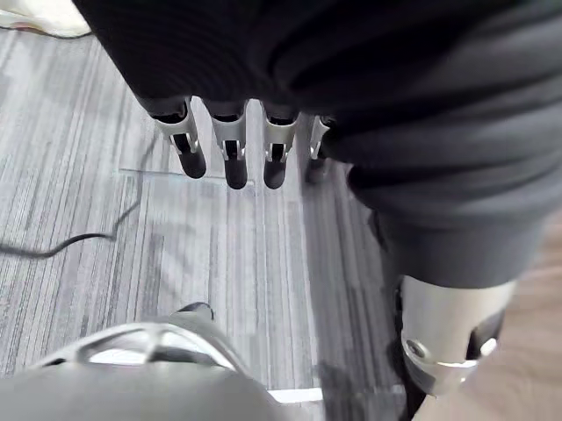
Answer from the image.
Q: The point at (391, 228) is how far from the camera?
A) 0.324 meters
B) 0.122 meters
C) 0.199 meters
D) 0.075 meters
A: D)
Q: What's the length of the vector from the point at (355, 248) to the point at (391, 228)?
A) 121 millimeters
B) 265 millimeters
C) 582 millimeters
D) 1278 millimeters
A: C)
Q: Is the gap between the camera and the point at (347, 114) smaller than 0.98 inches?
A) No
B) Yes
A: A)
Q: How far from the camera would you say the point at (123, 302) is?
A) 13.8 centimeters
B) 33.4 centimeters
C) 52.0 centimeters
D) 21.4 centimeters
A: C)
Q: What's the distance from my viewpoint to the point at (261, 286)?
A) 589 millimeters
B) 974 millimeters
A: A)
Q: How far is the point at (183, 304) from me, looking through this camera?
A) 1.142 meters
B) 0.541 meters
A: B)
